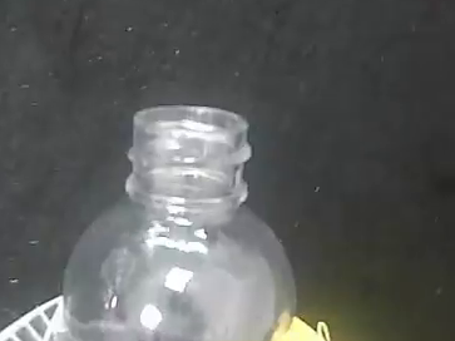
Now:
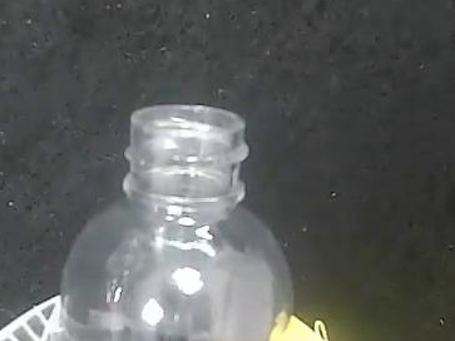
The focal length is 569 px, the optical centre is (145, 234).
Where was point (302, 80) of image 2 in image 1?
[271, 95]
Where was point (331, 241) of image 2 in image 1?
[320, 234]
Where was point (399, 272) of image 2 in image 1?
[389, 253]
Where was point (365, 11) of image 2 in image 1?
[320, 24]
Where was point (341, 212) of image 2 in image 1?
[326, 207]
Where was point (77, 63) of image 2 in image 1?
[70, 113]
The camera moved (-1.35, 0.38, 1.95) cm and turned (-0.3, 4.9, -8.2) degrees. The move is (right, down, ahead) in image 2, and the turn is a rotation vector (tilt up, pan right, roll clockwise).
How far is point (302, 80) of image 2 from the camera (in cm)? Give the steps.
In image 1: (271, 95)
Lens distortion: small
Corrected for the turn = (271, 95) rotated by (0.3, -4.9, 8.2) degrees = (239, 110)
Shift in x = 239 - 302 = -63 px
Pixels from centre = 239 - 145 = 94 px
Depth = (focal length * move right - pixels from centre * move ahead) / shift = (569 * (-1.35) - 94 * 1.95) / (-63) = (-768.15 - 183.3) / (-63) = -951.45 / (-63) = 15.1 cm
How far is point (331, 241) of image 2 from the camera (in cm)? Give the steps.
In image 1: (320, 234)
Lens distortion: small
Corrected for the turn = (320, 234) rotated by (0.3, -4.9, 8.2) degrees = (267, 252)
Shift in x = 267 - 331 = -64 px
Pixels from centre = 267 - 145 = 122 px
Depth = (focal length * move right - pixels from centre * move ahead) / shift = (569 * (-1.35) - 122 * 1.95) / (-64) = (-768.15 - 237.9) / (-64) = -1006.05 / (-64) = 15.7 cm
